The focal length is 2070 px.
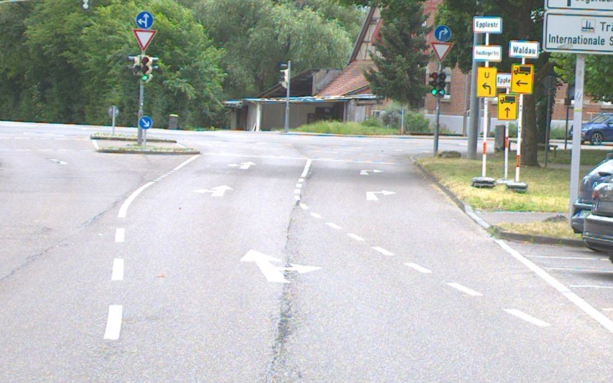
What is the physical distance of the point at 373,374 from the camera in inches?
528

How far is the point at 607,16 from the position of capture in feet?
98.3

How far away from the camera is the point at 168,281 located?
2131 centimetres

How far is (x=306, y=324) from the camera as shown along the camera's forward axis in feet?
55.4

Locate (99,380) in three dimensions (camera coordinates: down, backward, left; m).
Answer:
(1.19, -13.23, 1.31)

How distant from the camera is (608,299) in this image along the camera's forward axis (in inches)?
745

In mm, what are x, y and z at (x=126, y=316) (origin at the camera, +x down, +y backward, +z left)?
(1054, -17743, 1528)

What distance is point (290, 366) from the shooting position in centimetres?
1398

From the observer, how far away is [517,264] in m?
23.6

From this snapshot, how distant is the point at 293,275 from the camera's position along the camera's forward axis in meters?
22.0

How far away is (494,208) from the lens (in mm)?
37527

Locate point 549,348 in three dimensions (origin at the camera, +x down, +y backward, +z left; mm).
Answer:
(1120, -14777, -1732)
